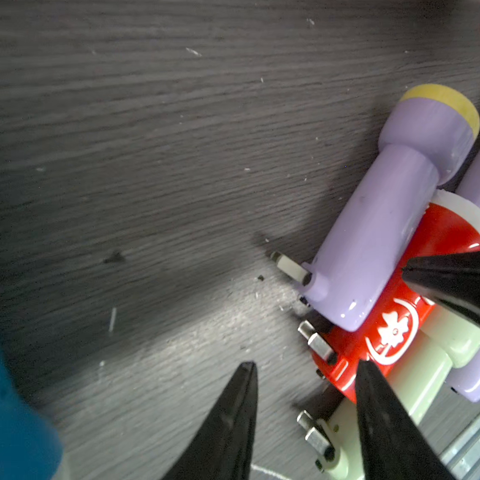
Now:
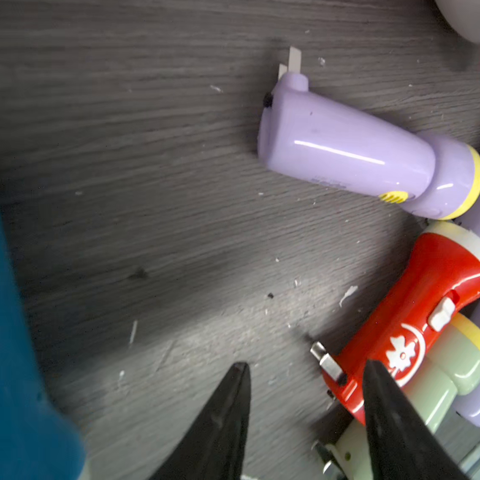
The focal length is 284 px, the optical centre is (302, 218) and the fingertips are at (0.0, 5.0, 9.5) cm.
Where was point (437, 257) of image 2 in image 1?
[434, 229]
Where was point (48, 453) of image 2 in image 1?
[17, 453]
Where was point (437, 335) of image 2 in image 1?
[431, 308]
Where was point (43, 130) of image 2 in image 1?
out of view
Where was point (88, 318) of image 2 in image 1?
[59, 306]
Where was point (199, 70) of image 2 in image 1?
[173, 30]
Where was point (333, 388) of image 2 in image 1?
[322, 367]
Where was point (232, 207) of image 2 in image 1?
[216, 185]
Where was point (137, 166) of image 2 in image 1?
[106, 139]
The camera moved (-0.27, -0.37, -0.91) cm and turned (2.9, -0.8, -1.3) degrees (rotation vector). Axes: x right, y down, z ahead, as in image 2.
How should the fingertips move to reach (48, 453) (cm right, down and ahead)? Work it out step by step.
In image 1: (17, 453)
Lens distortion: small
Corrected for the turn = (17, 453) rotated by (-2.9, 0.8, 1.3) degrees = (7, 468)
Disparity in x = 7 − 48 = -41 px
Pixels from centre = 7 − 302 = -295 px
Depth = (focal length × move right − pixels from centre × move ahead) ÷ disparity = (284 × (-0.27) − (-295) × (-0.91)) ÷ (-41) = (-76.68 − 268.45) ÷ (-41) = -345.13 ÷ (-41) = 8.4 cm
Right of the camera ≈ -7.6 cm
Down from the camera ≈ 6.6 cm
Offset = (right, down, depth) − fingertips = (-7.6, 6.6, 8.4) − (0.0, 5.0, 9.5) = (-7.6, 1.6, -1.1) cm
If I closed now, would that point be between the fingertips? no
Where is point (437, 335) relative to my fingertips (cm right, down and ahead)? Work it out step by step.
In image 1: (431, 308)
Lens distortion: small
Corrected for the turn = (431, 308) rotated by (-2.9, 0.8, 1.3) degrees = (436, 328)
Disparity in y = 328 − 335 = -7 px, too small to triangulate
Depth by eye ≈ 15.7 cm
Right of the camera ≈ 7.5 cm
Down from the camera ≈ 6.1 cm
Offset = (right, down, depth) − fingertips = (7.5, 6.1, 15.7) − (0.0, 5.0, 9.5) = (7.5, 1.1, 6.2) cm
If I closed now, would that point be between the fingertips? no
